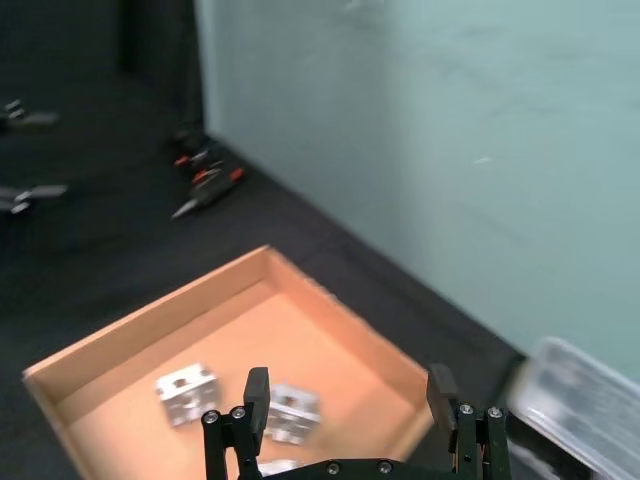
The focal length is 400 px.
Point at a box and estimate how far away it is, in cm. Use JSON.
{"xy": [254, 312], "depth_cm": 35.8}
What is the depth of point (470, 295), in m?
0.715
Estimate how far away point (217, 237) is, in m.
0.429
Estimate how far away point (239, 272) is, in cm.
35.6
